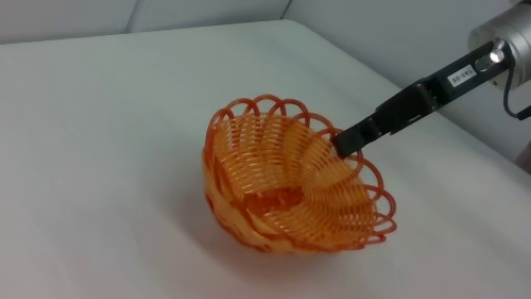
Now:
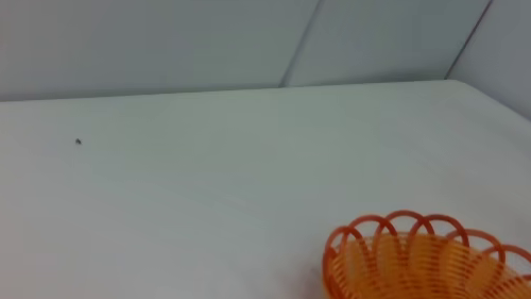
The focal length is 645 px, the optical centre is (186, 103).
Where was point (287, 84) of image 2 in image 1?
[132, 29]
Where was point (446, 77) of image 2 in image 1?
[282, 17]
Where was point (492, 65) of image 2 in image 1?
[321, 5]
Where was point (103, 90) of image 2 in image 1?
out of view
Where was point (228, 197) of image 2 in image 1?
[71, 143]
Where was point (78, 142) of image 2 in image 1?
out of view
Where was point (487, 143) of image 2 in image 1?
[312, 78]
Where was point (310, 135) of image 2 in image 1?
[153, 79]
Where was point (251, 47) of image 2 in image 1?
out of view
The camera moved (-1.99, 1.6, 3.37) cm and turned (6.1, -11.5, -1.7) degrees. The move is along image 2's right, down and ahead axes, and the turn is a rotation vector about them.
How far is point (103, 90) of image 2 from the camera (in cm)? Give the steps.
Same point in image 1: out of view, so can't triangulate
Depth ≈ 53.5 cm
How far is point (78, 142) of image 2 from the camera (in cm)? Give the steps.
Same point in image 1: out of view, so can't triangulate
Depth ≈ 46.0 cm
